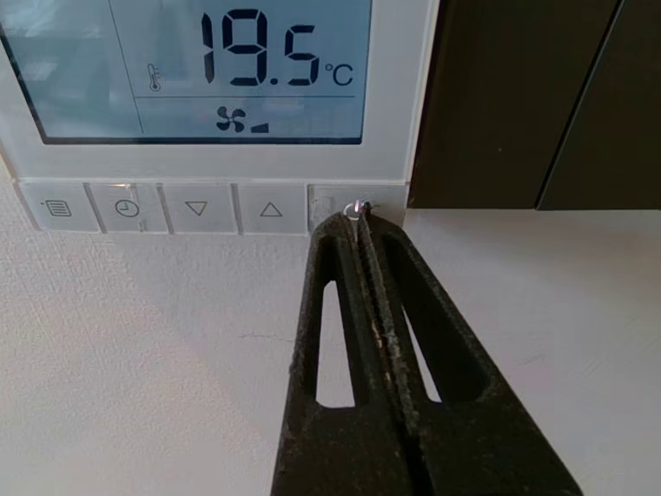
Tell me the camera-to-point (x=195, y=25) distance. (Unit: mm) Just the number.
92
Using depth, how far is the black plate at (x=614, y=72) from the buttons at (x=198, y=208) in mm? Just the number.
84
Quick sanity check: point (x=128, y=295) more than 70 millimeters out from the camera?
yes
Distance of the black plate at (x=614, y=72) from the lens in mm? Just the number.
107
